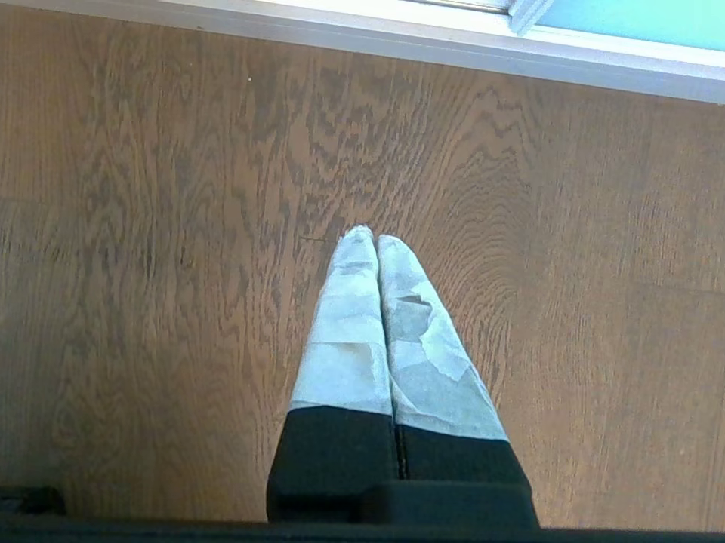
the point at x=560, y=121 distance from viewpoint:
23.0 inches
depth to the point at x=708, y=270:
24.1 inches
true distance the point at x=119, y=337 to the point at x=593, y=119:
24.3 inches
range to the point at x=654, y=364:
24.1 inches
the point at x=120, y=345 camera distance:
21.7 inches
the point at x=119, y=337 distance from viewpoint:
21.7 inches
the point at x=262, y=240 z-depth:
22.1 inches
